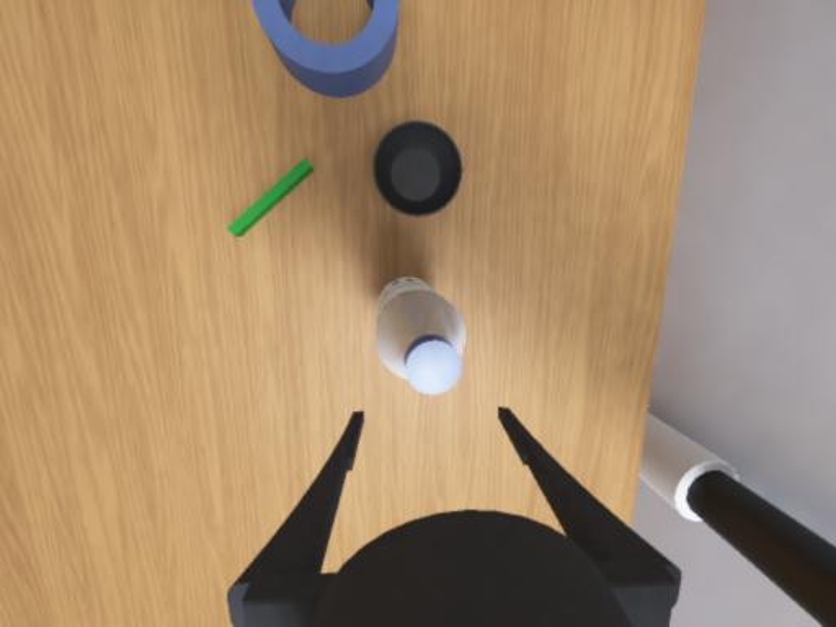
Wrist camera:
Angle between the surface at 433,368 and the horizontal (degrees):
0
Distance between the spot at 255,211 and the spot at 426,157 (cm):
17.4
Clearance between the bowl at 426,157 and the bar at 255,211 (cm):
5.8
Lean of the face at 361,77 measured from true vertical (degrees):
0
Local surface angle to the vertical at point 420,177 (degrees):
90
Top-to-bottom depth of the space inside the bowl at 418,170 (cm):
2.2
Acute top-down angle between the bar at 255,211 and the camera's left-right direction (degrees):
41
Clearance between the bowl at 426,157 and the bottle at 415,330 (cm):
5.9
